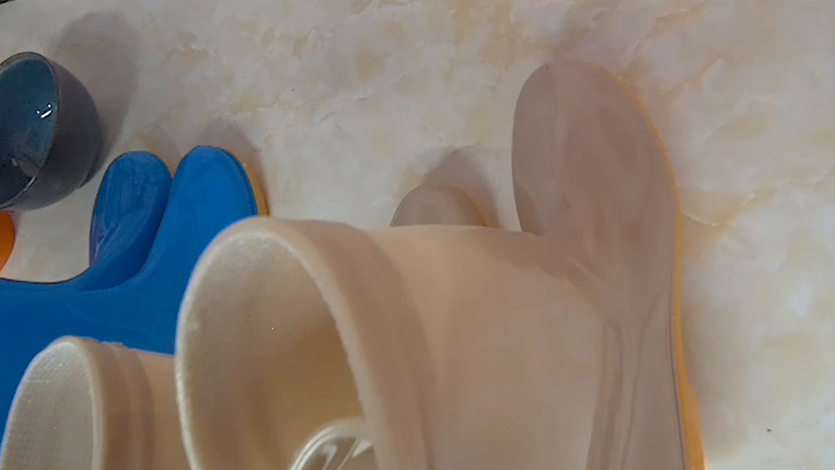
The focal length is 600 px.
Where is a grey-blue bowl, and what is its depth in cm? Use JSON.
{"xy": [30, 127], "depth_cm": 60.4}
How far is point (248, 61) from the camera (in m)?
0.534
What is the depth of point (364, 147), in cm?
46.6
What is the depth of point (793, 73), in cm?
35.3
